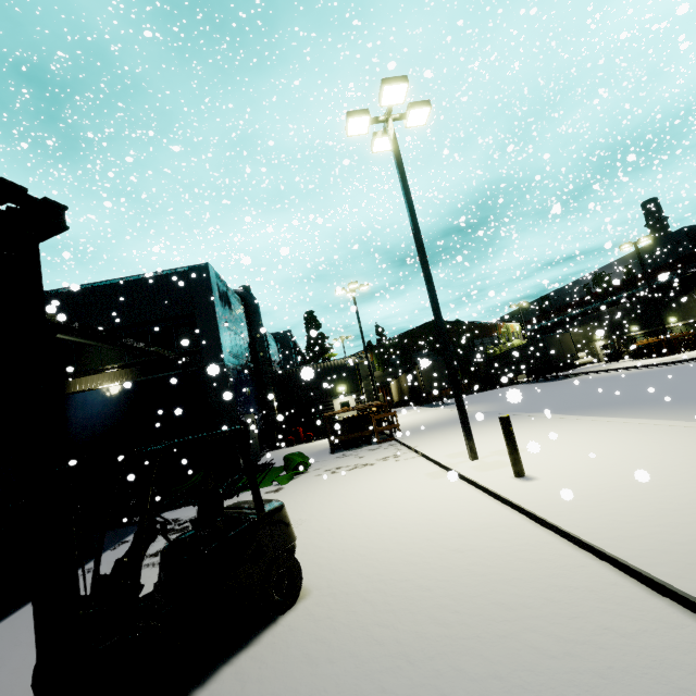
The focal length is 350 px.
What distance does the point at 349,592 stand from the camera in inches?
167

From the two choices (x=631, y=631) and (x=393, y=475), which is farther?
(x=393, y=475)

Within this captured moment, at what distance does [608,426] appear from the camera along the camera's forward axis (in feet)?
30.0

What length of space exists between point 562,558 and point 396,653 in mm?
2243

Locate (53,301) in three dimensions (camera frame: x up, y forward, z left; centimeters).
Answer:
(98, 741, 626)

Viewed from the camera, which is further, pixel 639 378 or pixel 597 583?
pixel 639 378

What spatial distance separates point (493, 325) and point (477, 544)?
154ft

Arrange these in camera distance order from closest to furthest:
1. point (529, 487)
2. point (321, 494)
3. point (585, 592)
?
point (585, 592) < point (529, 487) < point (321, 494)

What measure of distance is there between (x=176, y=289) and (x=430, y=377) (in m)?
21.3

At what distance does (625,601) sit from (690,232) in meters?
42.3

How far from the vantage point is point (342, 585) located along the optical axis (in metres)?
4.42

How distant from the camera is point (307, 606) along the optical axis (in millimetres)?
4121

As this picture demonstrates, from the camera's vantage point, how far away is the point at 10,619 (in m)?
5.55

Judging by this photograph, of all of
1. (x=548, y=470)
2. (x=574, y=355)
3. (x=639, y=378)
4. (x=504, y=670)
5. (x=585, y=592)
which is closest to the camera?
(x=504, y=670)

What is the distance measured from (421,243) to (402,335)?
37694 millimetres

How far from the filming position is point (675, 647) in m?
2.58

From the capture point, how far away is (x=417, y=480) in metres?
8.54

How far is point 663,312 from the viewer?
35125 millimetres

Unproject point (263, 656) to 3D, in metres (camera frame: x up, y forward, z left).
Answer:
(-3.04, 3.43, 0.83)

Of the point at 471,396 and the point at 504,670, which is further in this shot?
the point at 471,396

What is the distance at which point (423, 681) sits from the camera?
275 cm

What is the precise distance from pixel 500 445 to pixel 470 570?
6192 mm

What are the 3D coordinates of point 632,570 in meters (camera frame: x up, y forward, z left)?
(-2.17, 3.40, -2.78)
